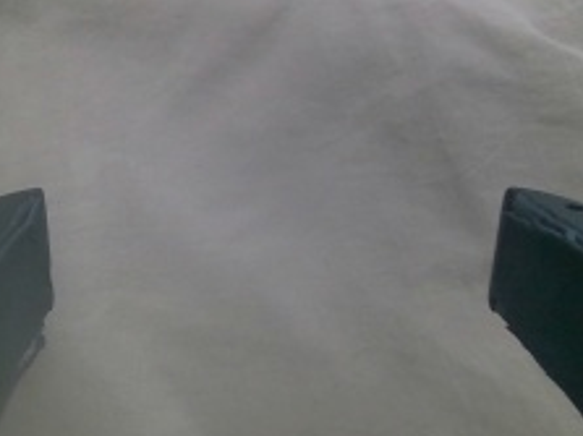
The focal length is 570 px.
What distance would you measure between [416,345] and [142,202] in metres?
0.08

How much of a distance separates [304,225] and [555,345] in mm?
76

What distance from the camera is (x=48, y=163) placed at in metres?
0.15

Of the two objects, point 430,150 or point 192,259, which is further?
point 430,150

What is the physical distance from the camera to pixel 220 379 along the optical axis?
13.2 cm

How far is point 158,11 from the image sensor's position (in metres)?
0.18

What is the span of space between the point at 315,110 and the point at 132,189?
0.191 feet

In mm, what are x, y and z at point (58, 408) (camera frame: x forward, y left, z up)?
(124, 52, -43)

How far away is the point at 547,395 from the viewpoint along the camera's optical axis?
0.449 ft

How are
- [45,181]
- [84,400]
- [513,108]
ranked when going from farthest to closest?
[513,108] > [45,181] > [84,400]

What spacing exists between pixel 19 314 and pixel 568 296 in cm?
7.7

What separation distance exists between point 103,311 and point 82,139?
5.3cm

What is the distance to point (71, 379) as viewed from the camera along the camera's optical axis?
12.7cm

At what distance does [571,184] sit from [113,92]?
0.438 feet

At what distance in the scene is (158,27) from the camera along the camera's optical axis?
178mm

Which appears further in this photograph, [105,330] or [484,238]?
[484,238]

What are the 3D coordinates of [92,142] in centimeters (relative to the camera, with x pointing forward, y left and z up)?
(15.8, 5.7, 2.2)

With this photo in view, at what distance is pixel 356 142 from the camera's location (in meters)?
0.17

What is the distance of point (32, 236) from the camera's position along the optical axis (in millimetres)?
85

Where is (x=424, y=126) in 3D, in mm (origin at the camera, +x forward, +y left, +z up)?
(169, -38, 27)

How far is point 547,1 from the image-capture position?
7.74 inches

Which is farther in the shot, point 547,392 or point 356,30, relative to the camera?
point 356,30

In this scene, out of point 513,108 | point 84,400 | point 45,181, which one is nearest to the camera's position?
point 84,400
